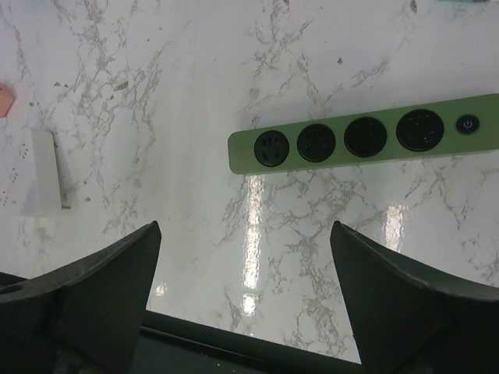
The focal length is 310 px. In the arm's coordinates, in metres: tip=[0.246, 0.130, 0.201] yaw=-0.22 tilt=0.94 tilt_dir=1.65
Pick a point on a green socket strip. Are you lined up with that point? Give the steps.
Green socket strip: at (466, 126)
Spot straight below the gripper: (312, 209)
Error right in the picture ≈ 0.133 m
Error up in the picture ≈ 0.072 m
Picture right, in the arm's axes = (cos(yaw), sin(yaw)) = (cos(-0.22), sin(-0.22)) = (0.976, -0.218)
Picture up, in the arm's axes = (-sin(yaw), cos(yaw)) = (0.218, 0.976)
Move = error right × picture right + error up × picture up = 0.133 × (0.976, -0.218) + 0.072 × (0.218, 0.976) = (0.146, 0.041) m
Target = tip + move = (0.246, 0.130) + (0.146, 0.041) = (0.392, 0.171) m
Length of the move = √(0.146² + 0.041²) = 0.152 m
Lined up (within 0.02 m)? 0.152 ≥ 0.02, so no
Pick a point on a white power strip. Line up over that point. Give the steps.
White power strip: at (30, 192)
Spot straight below the gripper: (312, 209)
Error right in the picture ≈ -0.375 m
Error up in the picture ≈ 0.020 m
Picture right, in the arm's axes = (cos(yaw), sin(yaw)) = (cos(-0.22), sin(-0.22)) = (0.976, -0.218)
Picture up, in the arm's axes = (-sin(yaw), cos(yaw)) = (0.218, 0.976)
Move = error right × picture right + error up × picture up = -0.375 × (0.976, -0.218) + 0.020 × (0.218, 0.976) = (-0.362, 0.101) m
Target = tip + move = (0.246, 0.130) + (-0.362, 0.101) = (-0.116, 0.231) m
Length of the move = √((-0.362)² + 0.101²) = 0.376 m
Lined up before moving (within 0.02 m)? 0.376 ≥ 0.02, so no
